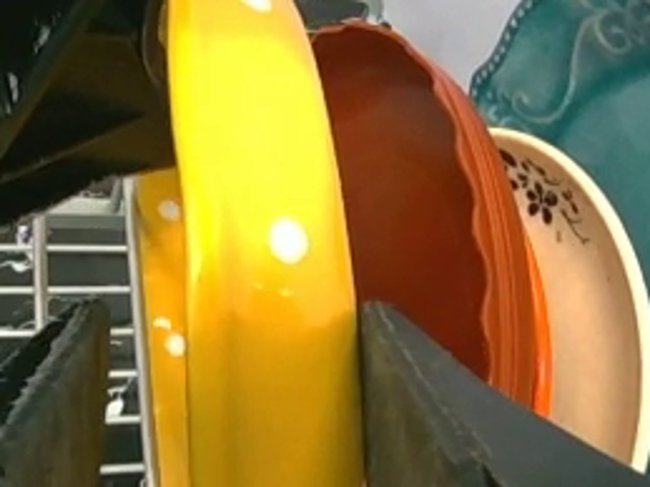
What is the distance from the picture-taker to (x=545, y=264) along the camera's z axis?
295 millimetres

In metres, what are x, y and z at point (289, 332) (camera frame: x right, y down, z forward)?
(-0.005, 0.011, 0.127)

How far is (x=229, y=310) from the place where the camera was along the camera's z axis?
0.125 metres

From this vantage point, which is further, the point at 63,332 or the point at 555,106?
the point at 555,106

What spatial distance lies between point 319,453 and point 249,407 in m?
0.012

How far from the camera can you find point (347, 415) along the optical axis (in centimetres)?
13.3

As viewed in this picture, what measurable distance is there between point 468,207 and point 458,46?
49.6cm

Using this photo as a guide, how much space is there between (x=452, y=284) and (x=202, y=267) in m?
0.101

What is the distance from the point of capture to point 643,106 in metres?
0.289

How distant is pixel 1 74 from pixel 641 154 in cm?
19.6

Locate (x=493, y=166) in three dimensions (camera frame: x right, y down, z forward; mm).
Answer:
(36, -17, 219)

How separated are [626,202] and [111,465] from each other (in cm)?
30.4

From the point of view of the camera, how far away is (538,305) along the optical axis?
9.12 inches

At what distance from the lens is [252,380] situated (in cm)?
12.6

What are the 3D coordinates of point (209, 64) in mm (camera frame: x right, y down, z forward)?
(-16, -25, 137)

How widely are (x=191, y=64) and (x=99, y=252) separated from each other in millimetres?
434

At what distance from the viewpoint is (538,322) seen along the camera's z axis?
22.2cm

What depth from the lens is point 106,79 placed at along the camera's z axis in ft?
0.590

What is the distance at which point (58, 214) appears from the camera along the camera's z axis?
55.8 cm
